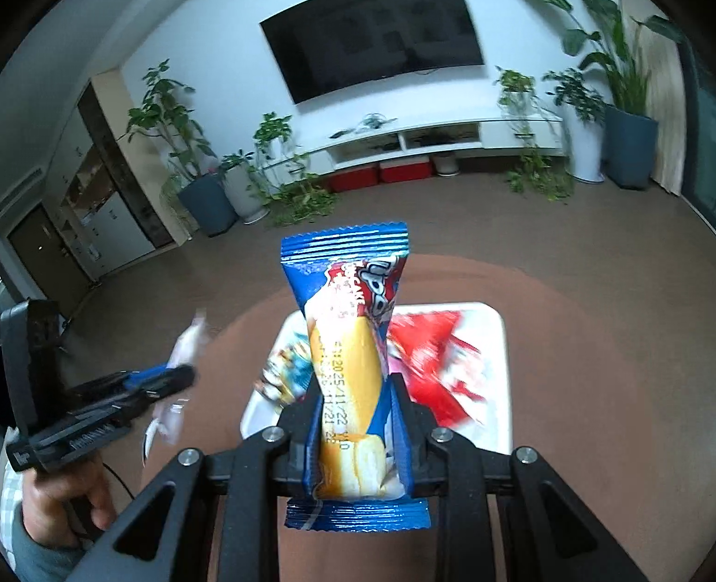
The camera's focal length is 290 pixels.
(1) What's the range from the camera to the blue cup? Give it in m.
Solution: I can't find the blue cup in this picture.
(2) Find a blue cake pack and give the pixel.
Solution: (349, 358)
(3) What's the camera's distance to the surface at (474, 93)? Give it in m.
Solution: 1.49m
